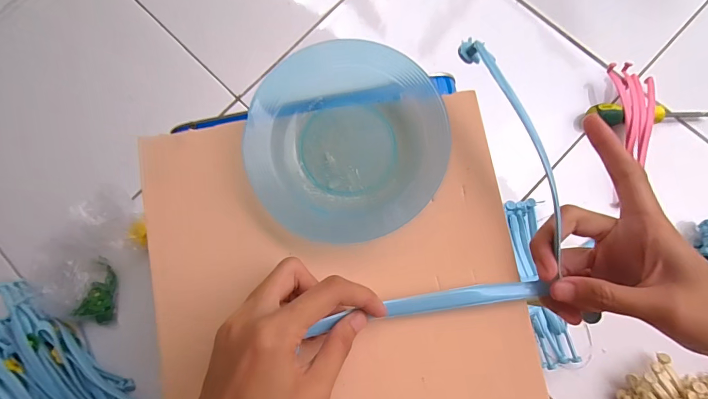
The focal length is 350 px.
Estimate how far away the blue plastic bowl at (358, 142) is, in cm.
23.1
